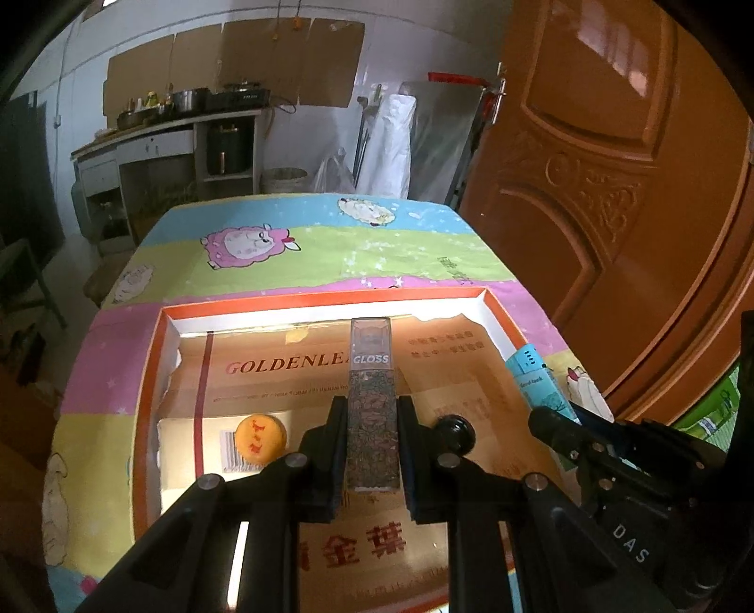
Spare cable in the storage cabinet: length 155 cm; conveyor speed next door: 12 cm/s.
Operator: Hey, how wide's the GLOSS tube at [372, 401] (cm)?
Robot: 1.9 centimeters
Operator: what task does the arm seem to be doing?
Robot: Picking or placing small items at a box
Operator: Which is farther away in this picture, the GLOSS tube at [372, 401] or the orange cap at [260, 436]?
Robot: the orange cap
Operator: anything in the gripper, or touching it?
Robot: Yes, it's holding a clear rectangular tube labeled GLOSS between its jaws.
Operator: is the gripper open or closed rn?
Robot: The jaws are partly closed, with a narrow gap between them taken up by an object.
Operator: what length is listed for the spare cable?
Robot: The spare cable is listed as 155 cm long.
